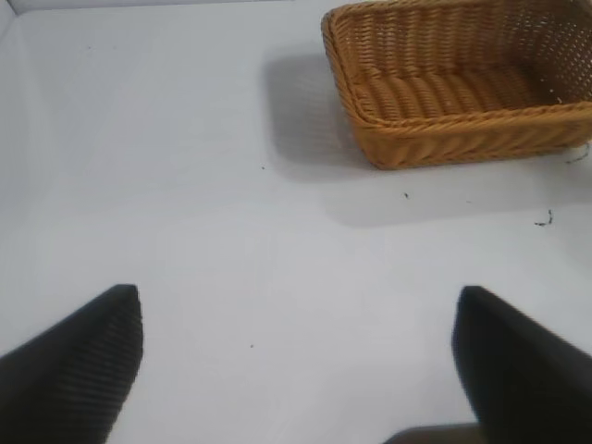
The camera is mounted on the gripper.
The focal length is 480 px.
Query: Find the depth of the spot at (306, 191). (in centimeters)
Result: around 43.3 centimeters
Query: Answer this for the image: the spot at (344, 116) closer to the camera than the spot at (470, 202)?
Result: no
Query: If you measured from the camera, how much farther would the spot at (342, 112) be than the spot at (82, 263)? (in centimeters)
Result: around 10.6 centimeters
Query: Which is at a greater distance from the camera, the spot at (323, 360) or the spot at (110, 195)?
Result: the spot at (110, 195)
Query: What's the spatial distance between the spot at (342, 112) and the spot at (323, 360)? (in centimeters)
Result: around 26.4 centimeters
Query: Work out how far the spot at (344, 116) is from the spot at (470, 202). (in centimeters)
Result: around 15.5 centimeters
Query: Calculate the distance from the spot at (110, 195) to the spot at (82, 263). (in centimeters)
Result: around 7.0 centimeters
